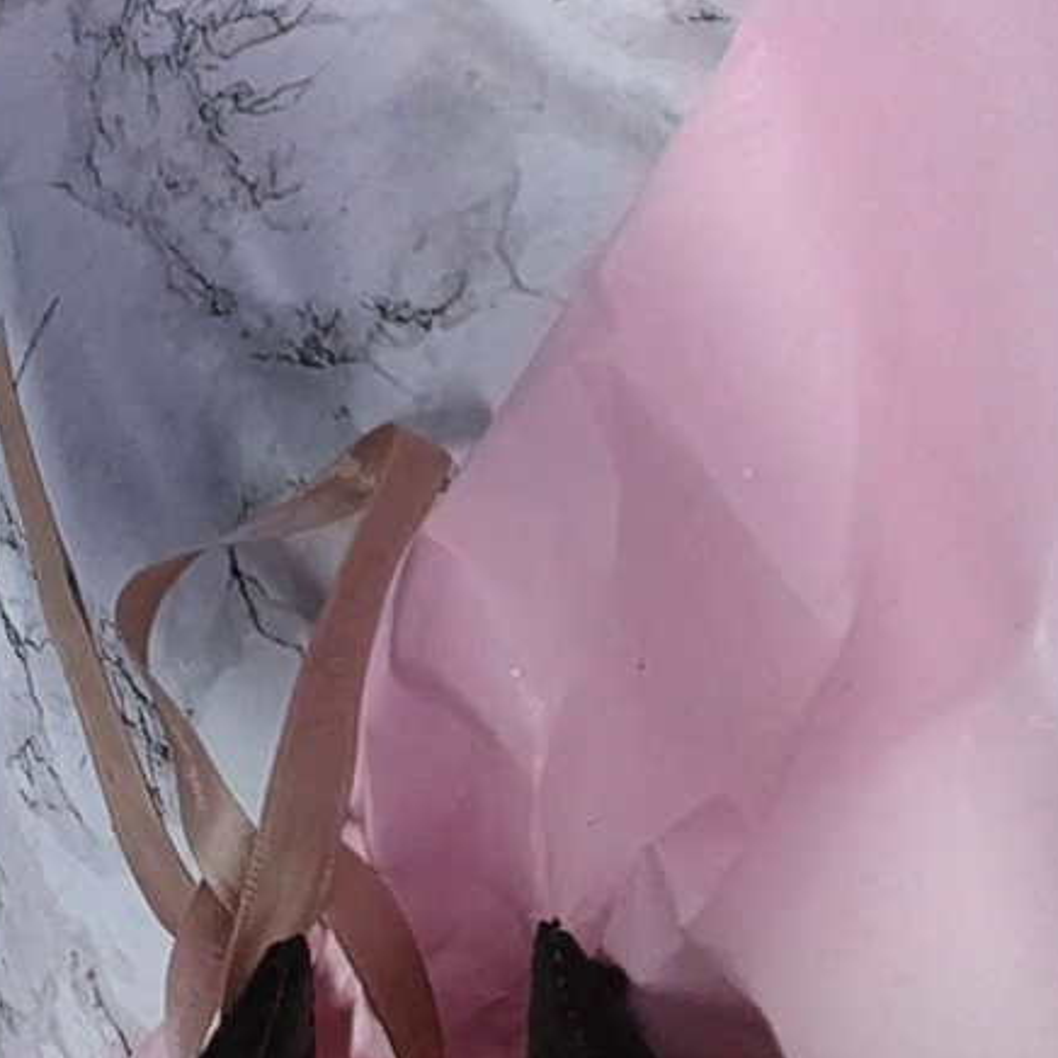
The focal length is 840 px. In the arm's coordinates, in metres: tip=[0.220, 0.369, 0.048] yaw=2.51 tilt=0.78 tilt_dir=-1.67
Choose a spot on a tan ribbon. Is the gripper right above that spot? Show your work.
Tan ribbon: at (277, 877)
Where the gripper would land: (465, 951)
Error right in the picture ~ -0.020 m
Error up in the picture ~ 0.011 m
Picture right, in the arm's axes = (cos(yaw), sin(yaw)) = (cos(2.51), sin(2.51)) = (-0.807, 0.590)
Picture up, in the arm's axes = (-sin(yaw), cos(yaw)) = (-0.590, -0.807)
Move = error right * picture right + error up * picture up = -0.020 * (-0.807, 0.590) + 0.011 * (-0.590, -0.807) = (0.010, -0.021) m
Target = tip + move = (0.220, 0.369) + (0.010, -0.021) = (0.230, 0.348) m
Length of the move = sqrt(0.010**2 + (-0.021)**2) = 0.023 m
Lined up (within 0.02 m)? 0.023 >= 0.02, so no
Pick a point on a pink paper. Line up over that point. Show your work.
Pink paper: at (789, 663)
Where the gripper would land: (465, 951)
Error right in the picture ~ 0.044 m
Error up in the picture ~ 0.037 m
Picture right, in the arm's axes = (cos(yaw), sin(yaw)) = (cos(2.51), sin(2.51)) = (-0.807, 0.590)
Picture up, in the arm's axes = (-sin(yaw), cos(yaw)) = (-0.590, -0.807)
Move = error right * picture right + error up * picture up = 0.044 * (-0.807, 0.590) + 0.037 * (-0.590, -0.807) = (-0.057, -0.004) m
Target = tip + move = (0.220, 0.369) + (-0.057, -0.004) = (0.163, 0.365) m
Length of the move = sqrt((-0.057)**2 + (-0.004)**2) = 0.057 m
Lined up to begin with (within 0.02 m)? 0.057 >= 0.02, so no
